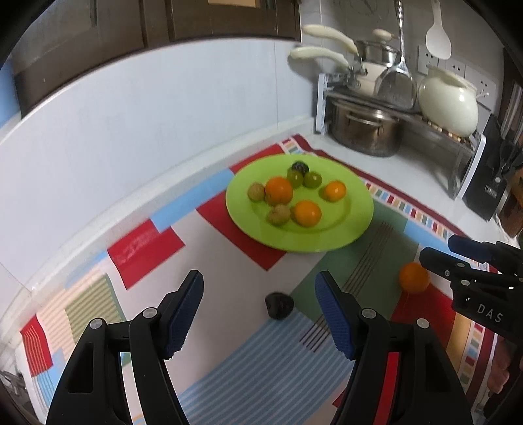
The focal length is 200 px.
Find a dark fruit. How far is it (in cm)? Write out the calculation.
Pixel: (278, 305)
Edges: (266, 308), (294, 301)
Size in pixels = √((294 - 266)² + (308 - 301)²) = 29 px
Real size ≈ 2.7 cm
Distance = focal length × real size / size in pixels = 200 × 2.7 / 29 = 18.6 cm
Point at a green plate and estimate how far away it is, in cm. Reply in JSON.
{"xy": [340, 226], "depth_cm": 25.2}
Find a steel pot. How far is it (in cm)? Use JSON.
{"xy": [363, 132], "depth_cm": 37.1}
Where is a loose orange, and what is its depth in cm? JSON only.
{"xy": [413, 277], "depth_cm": 16.5}
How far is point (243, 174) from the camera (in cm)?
33.1
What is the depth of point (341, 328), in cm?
7.2
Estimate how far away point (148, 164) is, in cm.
25.4
